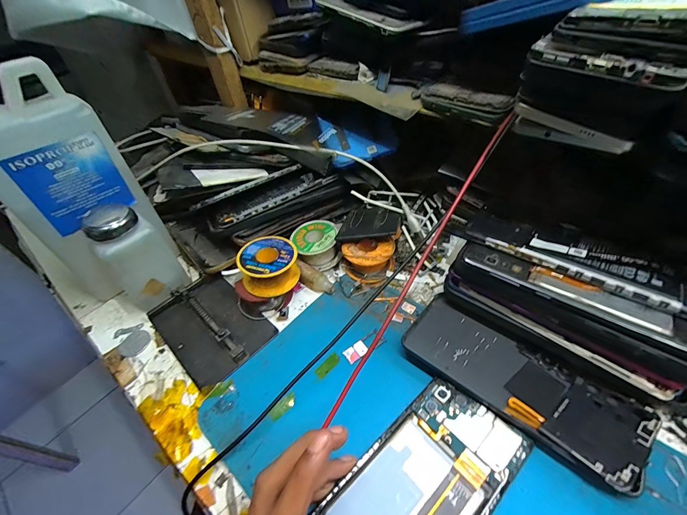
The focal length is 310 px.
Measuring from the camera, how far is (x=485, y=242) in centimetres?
25.0

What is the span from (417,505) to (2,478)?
5.388ft

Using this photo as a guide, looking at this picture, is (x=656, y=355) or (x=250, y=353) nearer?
(x=656, y=355)

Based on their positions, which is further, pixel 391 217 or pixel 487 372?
pixel 391 217

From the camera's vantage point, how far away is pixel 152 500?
1025 millimetres

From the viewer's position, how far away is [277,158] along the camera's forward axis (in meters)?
0.37

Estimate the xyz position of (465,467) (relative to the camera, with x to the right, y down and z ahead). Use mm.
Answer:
(78, 134, 201)

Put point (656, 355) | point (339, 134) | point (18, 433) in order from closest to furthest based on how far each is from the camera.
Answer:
point (656, 355)
point (339, 134)
point (18, 433)

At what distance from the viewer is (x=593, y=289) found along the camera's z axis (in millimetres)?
213

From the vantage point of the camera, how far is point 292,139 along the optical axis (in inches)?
13.05

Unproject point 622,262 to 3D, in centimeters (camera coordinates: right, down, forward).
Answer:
(19.2, 0.3, 21.6)

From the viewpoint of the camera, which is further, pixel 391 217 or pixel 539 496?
pixel 391 217

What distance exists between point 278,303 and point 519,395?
0.713 ft

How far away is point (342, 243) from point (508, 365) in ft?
0.60

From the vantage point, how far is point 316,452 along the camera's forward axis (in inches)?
5.68

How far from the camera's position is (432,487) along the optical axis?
0.19 meters

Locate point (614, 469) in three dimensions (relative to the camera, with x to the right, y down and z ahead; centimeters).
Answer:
(15.9, 12.4, 18.4)

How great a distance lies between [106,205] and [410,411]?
32.4 centimetres

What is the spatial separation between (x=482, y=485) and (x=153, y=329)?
1.008ft

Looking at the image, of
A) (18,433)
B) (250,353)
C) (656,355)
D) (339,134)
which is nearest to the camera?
(656,355)

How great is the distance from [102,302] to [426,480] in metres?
0.36

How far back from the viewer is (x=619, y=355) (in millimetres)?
205

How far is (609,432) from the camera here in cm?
20.3
